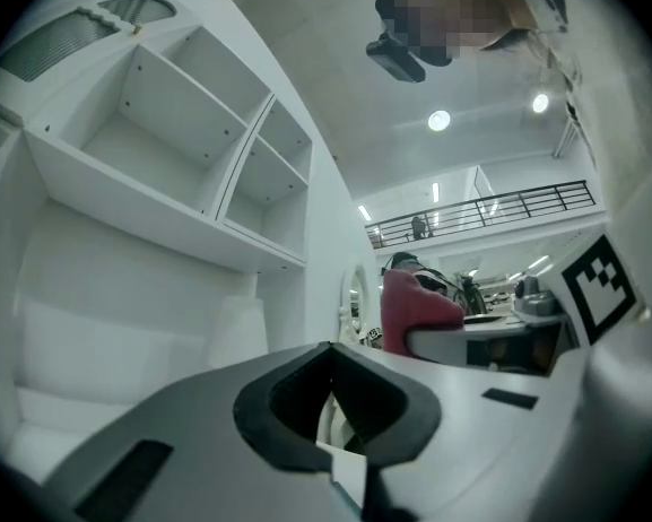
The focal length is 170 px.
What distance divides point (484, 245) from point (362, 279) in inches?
114.96

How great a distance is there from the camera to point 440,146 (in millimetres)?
3074

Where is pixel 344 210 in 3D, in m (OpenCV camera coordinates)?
(0.167, -0.466, 1.524)

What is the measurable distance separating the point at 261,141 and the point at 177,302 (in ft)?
1.629

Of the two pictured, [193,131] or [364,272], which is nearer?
[193,131]

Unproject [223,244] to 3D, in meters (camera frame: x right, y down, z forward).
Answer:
(-0.224, -0.035, 0.336)

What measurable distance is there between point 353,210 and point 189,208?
170.1 cm

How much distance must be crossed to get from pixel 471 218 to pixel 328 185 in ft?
11.377

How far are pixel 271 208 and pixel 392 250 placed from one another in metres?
3.288

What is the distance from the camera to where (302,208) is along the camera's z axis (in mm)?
549

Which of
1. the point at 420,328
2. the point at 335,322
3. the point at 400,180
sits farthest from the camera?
the point at 400,180

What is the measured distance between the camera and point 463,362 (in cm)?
9.0

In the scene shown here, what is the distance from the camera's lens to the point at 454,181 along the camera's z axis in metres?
3.529

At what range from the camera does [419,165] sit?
3588mm

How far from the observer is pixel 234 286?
53.5 centimetres

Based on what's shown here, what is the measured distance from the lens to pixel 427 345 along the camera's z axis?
112mm

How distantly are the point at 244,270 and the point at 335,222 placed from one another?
2.937 ft

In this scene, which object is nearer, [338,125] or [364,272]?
[364,272]

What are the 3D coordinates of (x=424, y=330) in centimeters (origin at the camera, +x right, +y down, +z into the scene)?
(7.9, 5.6, 12.0)

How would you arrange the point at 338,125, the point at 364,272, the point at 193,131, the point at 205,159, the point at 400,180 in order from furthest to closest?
1. the point at 400,180
2. the point at 338,125
3. the point at 364,272
4. the point at 205,159
5. the point at 193,131

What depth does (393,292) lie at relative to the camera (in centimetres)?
14.5

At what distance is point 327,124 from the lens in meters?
3.399

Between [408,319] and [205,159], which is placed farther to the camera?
[205,159]
